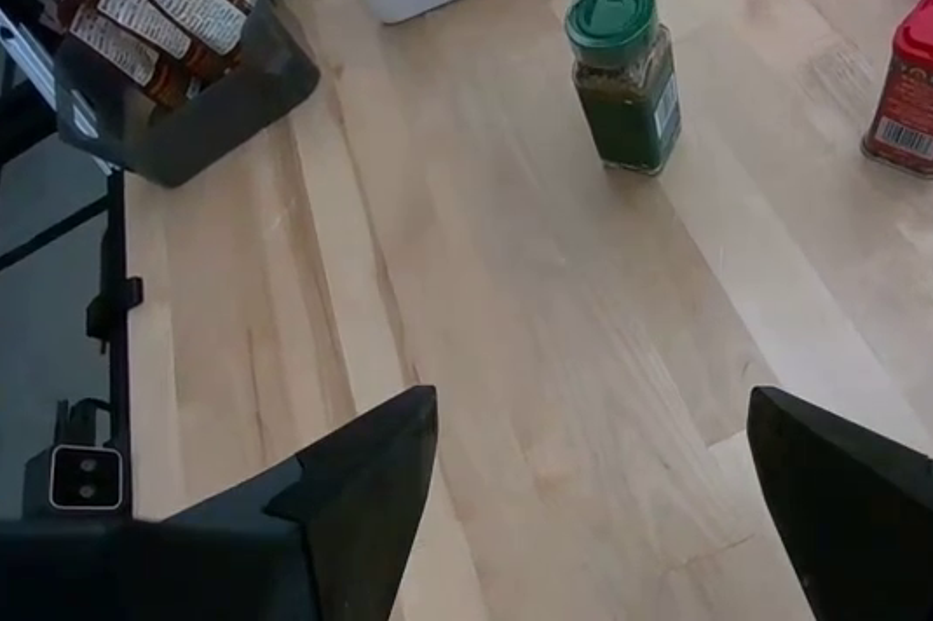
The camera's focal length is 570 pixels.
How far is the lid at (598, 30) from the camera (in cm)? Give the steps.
Real size ≈ 4.3 cm
Edges: (565, 30), (654, 30)
Size in pixels = 654 - 565 = 89 px
Depth = focal length * real size / size in pixels = 570 * 4.3 / 89 = 27.5 cm
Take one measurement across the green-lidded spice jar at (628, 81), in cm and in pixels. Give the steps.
Real size ≈ 5.2 cm
Edges: (578, 88), (673, 76)
Size in pixels = sqrt((673 - 578)^2 + (88 - 76)^2) = 96 px
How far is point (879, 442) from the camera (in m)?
0.080
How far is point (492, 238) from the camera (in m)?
0.374
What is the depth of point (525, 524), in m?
0.302
